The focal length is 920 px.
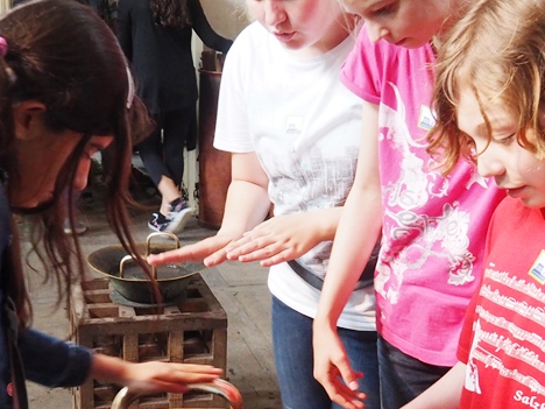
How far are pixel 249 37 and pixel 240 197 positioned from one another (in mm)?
334

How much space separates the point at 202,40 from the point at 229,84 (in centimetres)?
377

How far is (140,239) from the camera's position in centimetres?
527

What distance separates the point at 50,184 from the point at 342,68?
719 millimetres

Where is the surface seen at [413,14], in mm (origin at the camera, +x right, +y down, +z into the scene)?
(200, -267, 1348)

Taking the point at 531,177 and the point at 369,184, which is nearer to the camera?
the point at 531,177

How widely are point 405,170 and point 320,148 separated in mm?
287

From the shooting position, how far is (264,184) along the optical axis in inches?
80.3

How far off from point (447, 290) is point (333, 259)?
0.24m

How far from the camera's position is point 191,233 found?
5.59 meters

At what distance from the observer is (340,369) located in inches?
56.8

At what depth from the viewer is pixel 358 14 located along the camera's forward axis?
4.56 ft

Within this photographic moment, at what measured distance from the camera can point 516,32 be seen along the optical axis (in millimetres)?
1076

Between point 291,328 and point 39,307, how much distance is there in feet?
8.79

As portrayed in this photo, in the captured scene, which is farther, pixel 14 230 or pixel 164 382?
pixel 164 382

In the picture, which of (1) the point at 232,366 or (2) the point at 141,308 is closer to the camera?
(2) the point at 141,308

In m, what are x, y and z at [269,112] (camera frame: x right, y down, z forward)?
(-0.01, -0.17, 1.80)

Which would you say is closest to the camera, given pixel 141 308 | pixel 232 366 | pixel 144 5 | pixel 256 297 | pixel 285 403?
pixel 285 403

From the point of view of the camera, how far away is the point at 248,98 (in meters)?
1.86

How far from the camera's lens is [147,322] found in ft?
8.95

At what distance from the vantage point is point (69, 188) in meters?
1.08

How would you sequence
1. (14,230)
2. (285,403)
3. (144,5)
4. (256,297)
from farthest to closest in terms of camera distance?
(144,5) > (256,297) > (285,403) > (14,230)

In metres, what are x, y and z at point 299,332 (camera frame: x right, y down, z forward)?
(0.05, 0.25, 1.80)
